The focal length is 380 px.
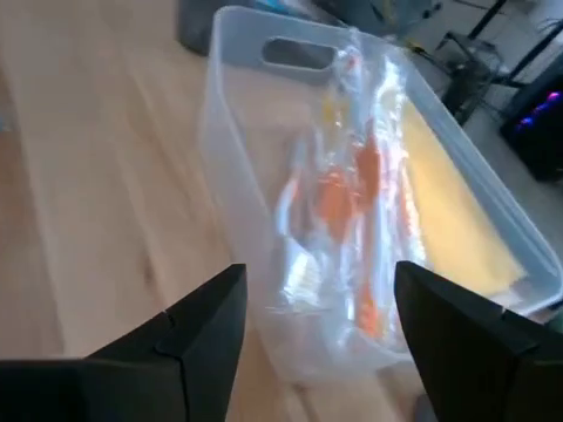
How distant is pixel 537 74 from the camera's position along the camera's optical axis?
279.0 cm

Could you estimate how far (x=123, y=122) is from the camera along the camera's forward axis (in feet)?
0.780

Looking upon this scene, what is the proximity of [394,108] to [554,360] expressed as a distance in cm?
19.2

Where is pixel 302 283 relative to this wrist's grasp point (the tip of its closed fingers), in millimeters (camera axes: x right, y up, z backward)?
(-4, -17, -75)

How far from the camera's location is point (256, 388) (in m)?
0.176

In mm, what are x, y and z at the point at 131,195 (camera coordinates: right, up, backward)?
(-82, 9, -210)

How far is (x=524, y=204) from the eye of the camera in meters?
2.198

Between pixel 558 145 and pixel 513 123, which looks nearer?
pixel 558 145

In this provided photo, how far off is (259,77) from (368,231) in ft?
0.621

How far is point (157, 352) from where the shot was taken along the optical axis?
5.9 centimetres

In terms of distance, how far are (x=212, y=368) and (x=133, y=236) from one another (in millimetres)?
139

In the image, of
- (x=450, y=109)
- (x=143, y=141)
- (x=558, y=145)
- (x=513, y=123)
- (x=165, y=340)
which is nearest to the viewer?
(x=165, y=340)

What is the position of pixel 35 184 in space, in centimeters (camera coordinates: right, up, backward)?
(-12.4, 1.3, -19.2)

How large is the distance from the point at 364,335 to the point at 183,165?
0.480 feet

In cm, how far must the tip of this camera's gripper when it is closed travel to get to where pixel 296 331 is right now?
7.6

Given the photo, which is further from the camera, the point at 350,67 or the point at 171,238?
the point at 350,67

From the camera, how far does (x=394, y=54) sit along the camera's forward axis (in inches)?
9.78

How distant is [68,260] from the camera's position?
17.7 centimetres

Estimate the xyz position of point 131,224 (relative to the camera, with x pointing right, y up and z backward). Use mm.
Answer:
(-78, -7, -200)

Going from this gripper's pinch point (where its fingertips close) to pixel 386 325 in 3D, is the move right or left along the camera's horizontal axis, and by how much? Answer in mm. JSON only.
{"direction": "right", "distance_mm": 37}

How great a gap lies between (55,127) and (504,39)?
383.9 centimetres

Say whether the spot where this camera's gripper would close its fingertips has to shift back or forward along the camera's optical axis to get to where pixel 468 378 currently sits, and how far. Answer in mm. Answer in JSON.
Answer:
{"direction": "back", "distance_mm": 39}

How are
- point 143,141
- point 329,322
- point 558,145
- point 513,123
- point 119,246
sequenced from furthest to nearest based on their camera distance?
point 513,123 → point 558,145 → point 143,141 → point 119,246 → point 329,322

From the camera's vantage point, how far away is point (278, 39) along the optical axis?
0.241m

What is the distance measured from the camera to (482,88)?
5.725ft

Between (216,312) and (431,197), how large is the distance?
0.274 meters

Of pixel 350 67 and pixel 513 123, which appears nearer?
pixel 350 67
